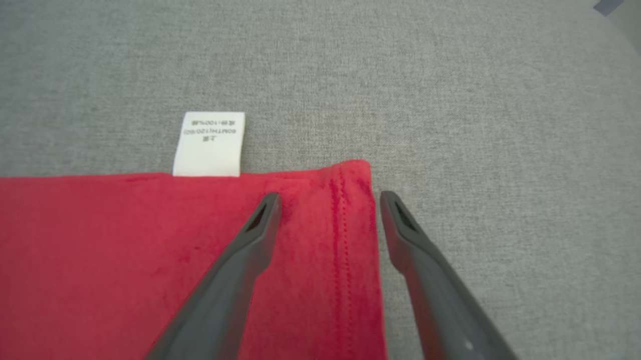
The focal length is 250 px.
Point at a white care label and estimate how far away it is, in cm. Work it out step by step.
Pixel: (209, 144)
Edge pixels: (208, 111), (208, 176)
Apparent size = 176 - 111 = 65 px
Real size ≈ 2.9 cm
Distance = focal length × real size / apparent size = 250 × 2.9 / 65 = 11.2 cm
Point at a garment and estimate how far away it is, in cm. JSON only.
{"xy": [100, 250], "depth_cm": 9.3}
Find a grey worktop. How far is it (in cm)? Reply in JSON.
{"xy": [501, 125], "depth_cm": 13.4}
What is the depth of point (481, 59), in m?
0.15
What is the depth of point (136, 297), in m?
0.09
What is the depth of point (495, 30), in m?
0.16
